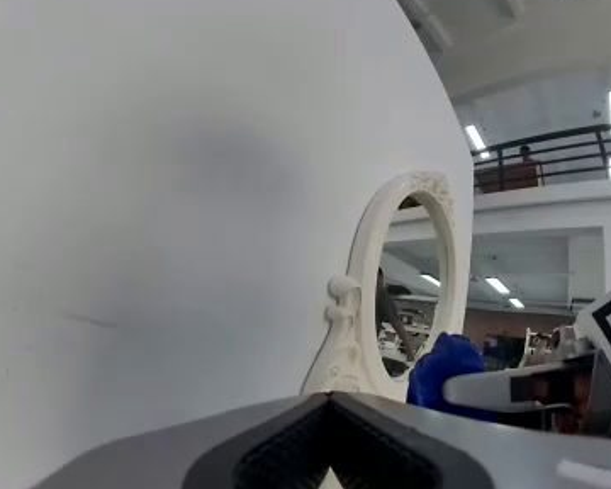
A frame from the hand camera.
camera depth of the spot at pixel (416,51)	916 millimeters
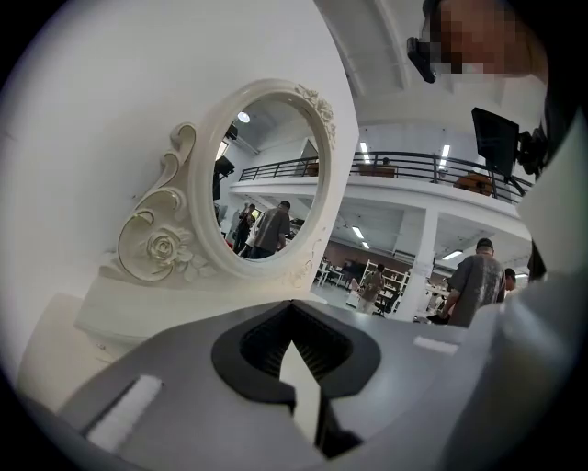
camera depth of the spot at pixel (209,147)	223 millimeters
